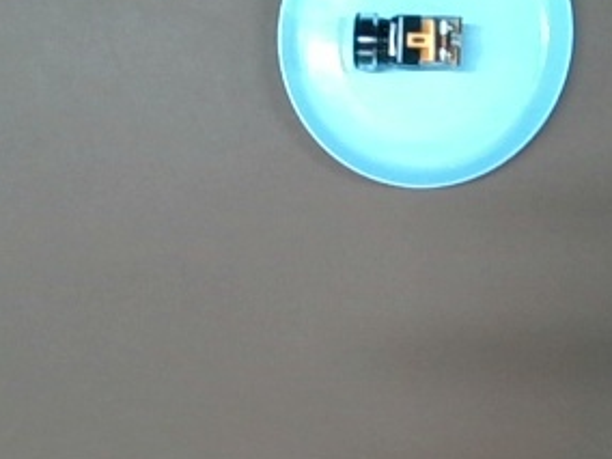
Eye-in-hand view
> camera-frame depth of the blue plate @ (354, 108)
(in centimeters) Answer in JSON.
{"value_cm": 56.3}
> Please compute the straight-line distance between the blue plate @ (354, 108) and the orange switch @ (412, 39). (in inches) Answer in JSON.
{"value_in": 2.5}
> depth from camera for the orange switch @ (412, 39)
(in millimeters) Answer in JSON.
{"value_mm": 524}
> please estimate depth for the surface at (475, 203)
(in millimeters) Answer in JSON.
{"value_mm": 568}
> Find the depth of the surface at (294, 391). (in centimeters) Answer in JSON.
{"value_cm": 60.0}
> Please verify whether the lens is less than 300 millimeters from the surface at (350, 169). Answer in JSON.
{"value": false}
